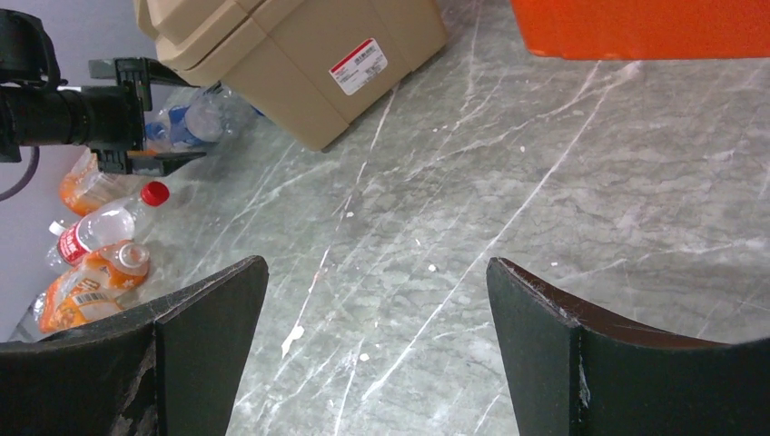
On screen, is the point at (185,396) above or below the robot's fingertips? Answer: below
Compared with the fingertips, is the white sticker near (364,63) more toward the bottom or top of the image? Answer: top
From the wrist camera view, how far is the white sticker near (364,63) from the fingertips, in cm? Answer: 30.4 centimetres
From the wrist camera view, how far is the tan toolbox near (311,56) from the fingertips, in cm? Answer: 27.8 centimetres
